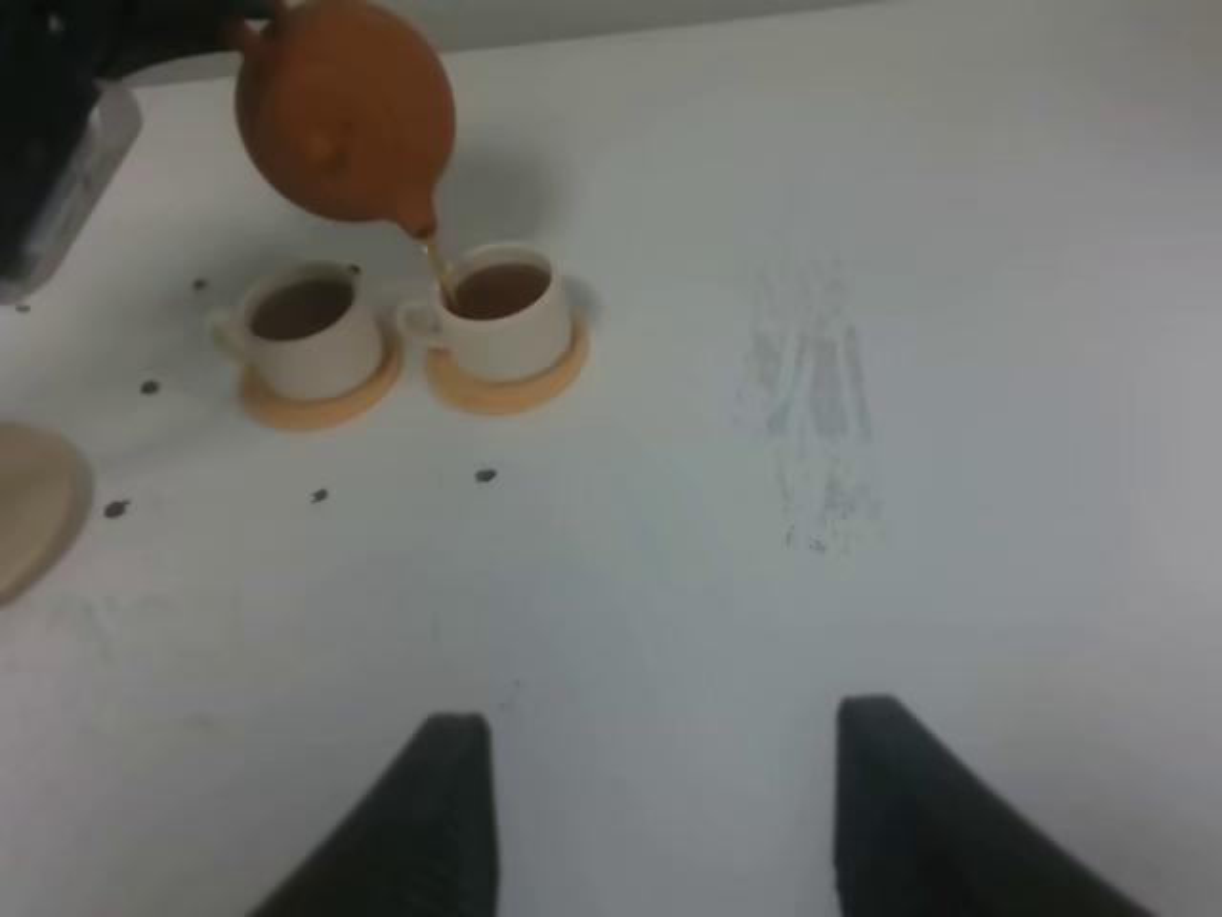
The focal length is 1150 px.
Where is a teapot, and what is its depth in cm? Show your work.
Location: (346, 106)
Endpoints: (237, 120), (455, 120)
Size in the image = 455 - 237 = 218 px
Real size ≈ 7.8 cm
Depth = focal length × real size / size in the image = 1150 × 7.8 / 218 = 41.1 cm
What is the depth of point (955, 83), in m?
0.615
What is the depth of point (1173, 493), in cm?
42.5
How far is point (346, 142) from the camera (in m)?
0.411
